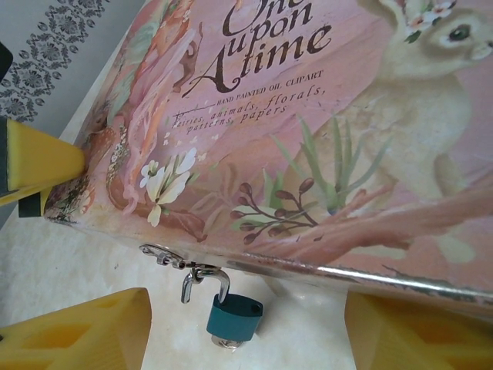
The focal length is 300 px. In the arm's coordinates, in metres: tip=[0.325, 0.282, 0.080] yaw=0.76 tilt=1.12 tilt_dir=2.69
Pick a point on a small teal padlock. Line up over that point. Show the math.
Small teal padlock: at (235, 316)
Spot straight below the gripper: (336, 325)
Offset right in the picture: about -0.037 m
Offset up in the picture: about 0.005 m
Picture right, in the arm's axes = (cos(yaw), sin(yaw)) = (cos(0.76), sin(0.76)) = (0.725, 0.689)
Picture up, in the arm's axes = (-sin(yaw), cos(yaw)) = (-0.689, 0.725)
Move = offset right * picture right + offset up * picture up = -0.037 * (0.725, 0.689) + 0.005 * (-0.689, 0.725) = (-0.030, -0.022) m
Goal = tip + move = (0.325, 0.282) + (-0.030, -0.022) = (0.295, 0.260) m
Length of the move = sqrt((-0.030)^2 + (-0.022)^2) = 0.037 m
Lined up before the move (within 0.02 m)? 0.037 >= 0.02, so no
